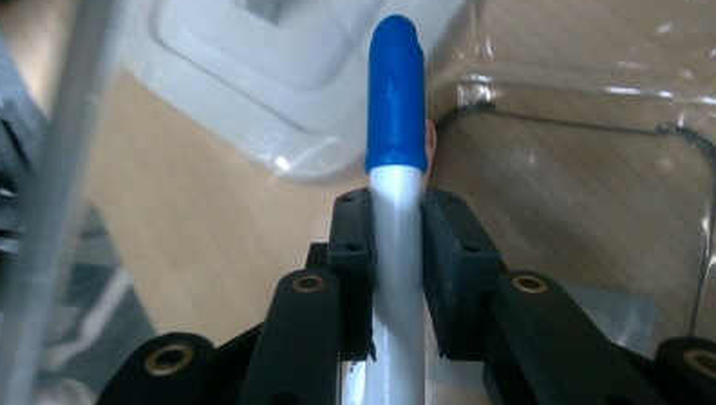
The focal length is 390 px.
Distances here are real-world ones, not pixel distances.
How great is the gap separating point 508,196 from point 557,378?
0.114 m

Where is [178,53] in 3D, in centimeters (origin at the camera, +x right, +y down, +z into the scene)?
(-9.4, -7.8, 20.3)

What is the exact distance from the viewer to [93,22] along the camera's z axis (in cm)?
23.2

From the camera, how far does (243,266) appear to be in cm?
18.9

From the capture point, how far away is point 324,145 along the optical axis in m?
0.174

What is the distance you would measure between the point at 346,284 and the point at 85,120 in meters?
0.226

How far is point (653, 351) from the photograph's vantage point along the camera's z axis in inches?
5.43

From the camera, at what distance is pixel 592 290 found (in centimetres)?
14.5

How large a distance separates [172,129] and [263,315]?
0.359 ft

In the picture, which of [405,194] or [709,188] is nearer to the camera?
[405,194]

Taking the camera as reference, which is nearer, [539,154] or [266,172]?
[539,154]

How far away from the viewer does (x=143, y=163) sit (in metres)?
0.212

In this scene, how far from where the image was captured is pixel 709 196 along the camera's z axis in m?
0.137

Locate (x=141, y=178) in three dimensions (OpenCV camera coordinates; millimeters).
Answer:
(-117, -13, 212)

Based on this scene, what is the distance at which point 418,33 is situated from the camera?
165mm

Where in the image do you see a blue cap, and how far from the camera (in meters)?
[395, 91], 0.111 meters

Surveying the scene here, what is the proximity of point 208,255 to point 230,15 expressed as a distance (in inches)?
4.70

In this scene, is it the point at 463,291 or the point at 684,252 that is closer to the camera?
the point at 463,291
